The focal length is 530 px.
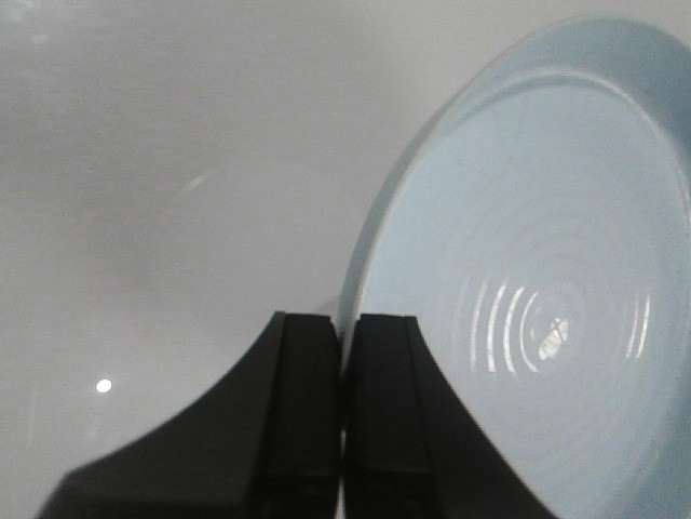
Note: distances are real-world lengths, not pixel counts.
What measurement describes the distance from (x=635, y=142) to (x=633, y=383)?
8.5 centimetres

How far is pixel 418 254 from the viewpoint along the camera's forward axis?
13.8cm

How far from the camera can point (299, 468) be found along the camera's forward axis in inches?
2.81

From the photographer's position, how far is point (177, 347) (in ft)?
0.798

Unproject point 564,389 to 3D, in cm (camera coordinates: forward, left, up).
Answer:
(17.1, -7.0, -4.9)

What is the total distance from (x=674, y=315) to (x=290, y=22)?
21.5 centimetres

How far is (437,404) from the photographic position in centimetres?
8.6

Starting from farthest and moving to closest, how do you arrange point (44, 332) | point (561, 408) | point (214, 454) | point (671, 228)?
point (44, 332) → point (671, 228) → point (561, 408) → point (214, 454)

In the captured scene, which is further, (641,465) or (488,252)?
(641,465)

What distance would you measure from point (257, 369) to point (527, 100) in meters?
0.105

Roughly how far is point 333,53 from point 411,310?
0.184 metres

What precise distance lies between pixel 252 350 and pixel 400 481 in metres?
0.038

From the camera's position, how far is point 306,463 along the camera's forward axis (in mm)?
72

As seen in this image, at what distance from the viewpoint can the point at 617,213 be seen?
17.4 cm

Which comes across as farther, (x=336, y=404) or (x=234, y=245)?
(x=234, y=245)

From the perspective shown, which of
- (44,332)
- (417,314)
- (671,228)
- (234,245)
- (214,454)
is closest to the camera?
(214,454)

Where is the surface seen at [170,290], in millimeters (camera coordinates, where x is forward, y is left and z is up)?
(242, 80, -25)

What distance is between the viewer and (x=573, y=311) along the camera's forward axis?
0.169 m

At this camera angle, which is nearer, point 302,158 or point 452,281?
point 452,281

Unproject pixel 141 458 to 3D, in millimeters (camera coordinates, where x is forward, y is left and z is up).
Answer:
(68, 26, -28)

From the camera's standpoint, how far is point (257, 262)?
10.29 inches

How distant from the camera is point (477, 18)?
1.071ft

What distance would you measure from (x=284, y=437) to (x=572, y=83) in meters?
0.131
